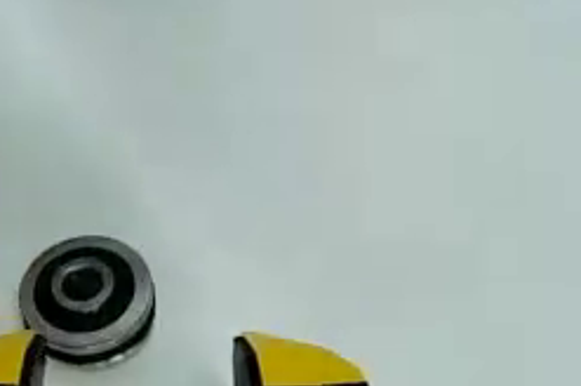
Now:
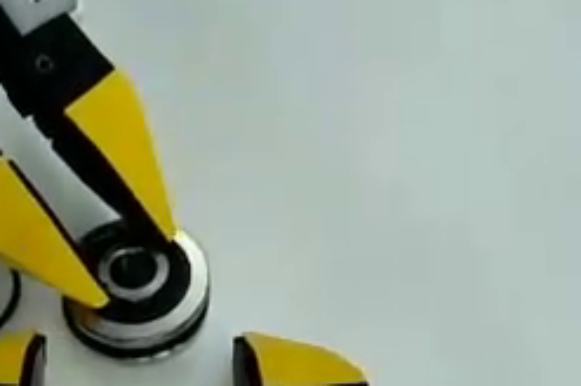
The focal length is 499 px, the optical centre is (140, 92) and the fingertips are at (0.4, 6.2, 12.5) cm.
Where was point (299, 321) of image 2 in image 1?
[288, 321]
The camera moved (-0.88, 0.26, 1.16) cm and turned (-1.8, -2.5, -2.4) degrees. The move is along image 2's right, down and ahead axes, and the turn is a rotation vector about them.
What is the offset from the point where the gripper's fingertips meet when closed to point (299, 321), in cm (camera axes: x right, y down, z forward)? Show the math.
Same point in image 1: (288, 321)
Lens distortion: too large to triangulate
Estimated depth ≈ 13.2 cm
Right of the camera ≈ 4.8 cm
Down from the camera ≈ 6.8 cm
From the fingertips = (right, down, depth) - fingertips = (4.8, 6.8, 13.2) - (0.4, 6.2, 12.5) = (4.4, 0.6, 0.7) cm
If I closed now, would that point be between the fingertips? maybe
